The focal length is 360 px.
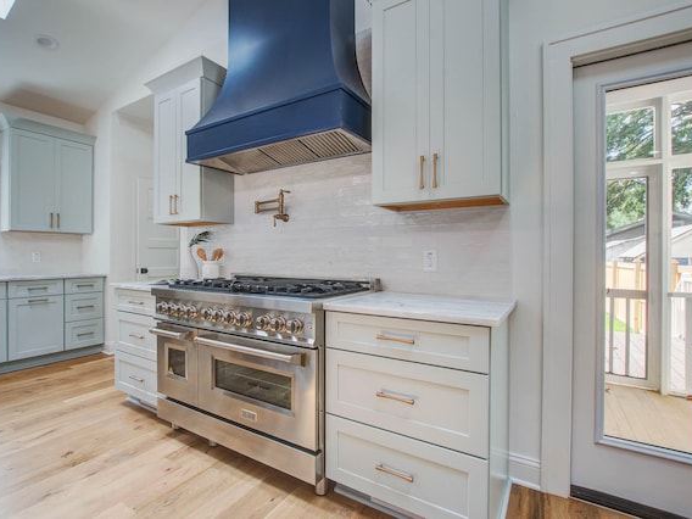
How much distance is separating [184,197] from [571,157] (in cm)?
257

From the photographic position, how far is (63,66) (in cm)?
355

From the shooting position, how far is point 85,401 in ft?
9.07

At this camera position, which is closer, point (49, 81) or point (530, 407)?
point (530, 407)

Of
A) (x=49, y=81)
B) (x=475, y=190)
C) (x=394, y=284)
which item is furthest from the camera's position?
(x=49, y=81)

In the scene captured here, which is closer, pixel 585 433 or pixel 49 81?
pixel 585 433

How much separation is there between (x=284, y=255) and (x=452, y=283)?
123 cm

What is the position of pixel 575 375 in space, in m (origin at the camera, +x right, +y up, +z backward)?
(1.10, -0.56, -1.78)

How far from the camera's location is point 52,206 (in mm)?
3923

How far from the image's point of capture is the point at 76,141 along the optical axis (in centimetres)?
408

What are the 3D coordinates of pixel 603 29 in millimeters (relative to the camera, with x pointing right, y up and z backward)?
(1145, 1023, -1649)

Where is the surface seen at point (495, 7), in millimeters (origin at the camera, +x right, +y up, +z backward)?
(658, 1113, -1621)

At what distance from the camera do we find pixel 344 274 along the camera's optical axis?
7.82 ft

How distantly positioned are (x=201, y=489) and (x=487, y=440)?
1371 millimetres

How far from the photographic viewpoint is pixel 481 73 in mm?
1649

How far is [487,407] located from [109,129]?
4754 millimetres

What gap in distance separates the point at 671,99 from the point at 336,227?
176cm

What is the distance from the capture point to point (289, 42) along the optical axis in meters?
2.18

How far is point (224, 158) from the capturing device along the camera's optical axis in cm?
251

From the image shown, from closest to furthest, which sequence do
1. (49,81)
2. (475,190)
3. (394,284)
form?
(475,190) < (394,284) < (49,81)

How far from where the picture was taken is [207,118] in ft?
7.93

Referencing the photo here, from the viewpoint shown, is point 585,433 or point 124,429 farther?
point 124,429

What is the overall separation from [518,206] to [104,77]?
14.1 feet
